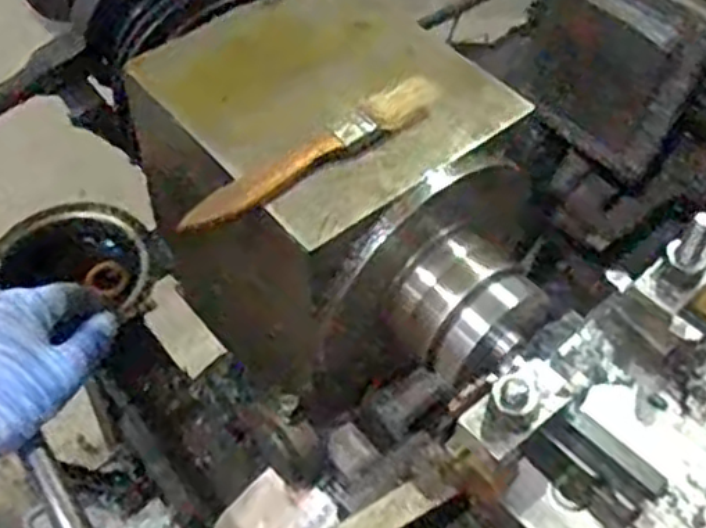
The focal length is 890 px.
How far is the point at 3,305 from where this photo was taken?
50.2 cm

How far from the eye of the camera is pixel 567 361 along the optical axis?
49.0 centimetres

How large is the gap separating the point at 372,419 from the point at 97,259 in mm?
312

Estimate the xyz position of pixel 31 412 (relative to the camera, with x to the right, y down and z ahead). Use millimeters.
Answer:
(-178, 81, 493)

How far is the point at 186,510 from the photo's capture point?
27.09 inches

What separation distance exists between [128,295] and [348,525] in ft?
1.048

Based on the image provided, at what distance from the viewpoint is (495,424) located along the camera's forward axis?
422 millimetres

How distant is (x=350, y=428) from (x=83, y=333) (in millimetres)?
169

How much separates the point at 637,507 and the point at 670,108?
293 millimetres

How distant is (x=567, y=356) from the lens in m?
0.492

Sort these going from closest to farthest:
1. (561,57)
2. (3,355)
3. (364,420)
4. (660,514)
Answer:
(660,514), (3,355), (364,420), (561,57)

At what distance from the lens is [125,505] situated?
69.7 cm

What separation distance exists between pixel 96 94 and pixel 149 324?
0.624 feet

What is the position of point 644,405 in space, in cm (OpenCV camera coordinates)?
(14.9, 7.1, 47.6)

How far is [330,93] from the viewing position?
1.762 feet

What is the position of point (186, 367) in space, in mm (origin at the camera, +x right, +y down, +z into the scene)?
(-134, 82, 716)

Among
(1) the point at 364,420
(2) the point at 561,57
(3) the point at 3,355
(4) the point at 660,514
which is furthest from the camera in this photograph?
(2) the point at 561,57

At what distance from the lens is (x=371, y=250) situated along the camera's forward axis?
43.1 cm

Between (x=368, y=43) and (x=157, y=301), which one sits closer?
(x=368, y=43)

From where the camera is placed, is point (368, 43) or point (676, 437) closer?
point (676, 437)

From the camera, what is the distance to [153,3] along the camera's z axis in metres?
0.608

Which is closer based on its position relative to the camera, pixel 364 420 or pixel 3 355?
pixel 3 355

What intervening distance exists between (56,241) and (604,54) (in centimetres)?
45.3
